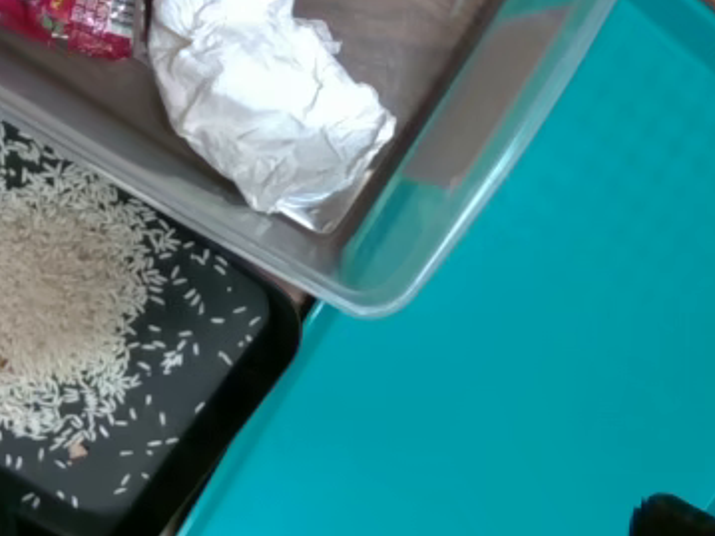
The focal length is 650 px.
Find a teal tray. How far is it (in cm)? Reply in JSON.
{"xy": [634, 339], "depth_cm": 36.4}
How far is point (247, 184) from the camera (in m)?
0.27
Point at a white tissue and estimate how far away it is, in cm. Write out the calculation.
Pixel: (279, 120)
Edges: (169, 117), (305, 20)
Size in pixels = √((305 - 169)² + (117 - 20)²) = 167 px
Physical size ≈ 6.7 cm
Depth = focal length · physical size / size in pixels = 650 · 6.7 / 167 = 26.1 cm
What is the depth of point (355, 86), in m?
0.26
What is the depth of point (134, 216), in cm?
29.9
